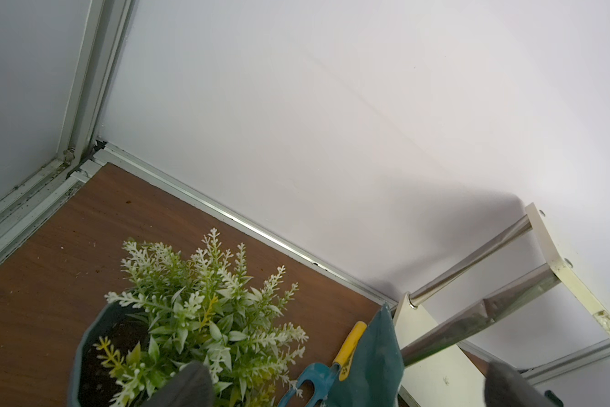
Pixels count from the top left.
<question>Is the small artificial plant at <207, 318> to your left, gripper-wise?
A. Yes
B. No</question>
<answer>A</answer>
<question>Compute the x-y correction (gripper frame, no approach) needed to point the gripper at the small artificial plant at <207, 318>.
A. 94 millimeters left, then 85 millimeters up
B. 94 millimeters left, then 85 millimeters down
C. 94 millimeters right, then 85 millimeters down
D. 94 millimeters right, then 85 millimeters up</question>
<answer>B</answer>
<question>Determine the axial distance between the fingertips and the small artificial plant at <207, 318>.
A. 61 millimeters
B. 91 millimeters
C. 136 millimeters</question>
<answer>B</answer>
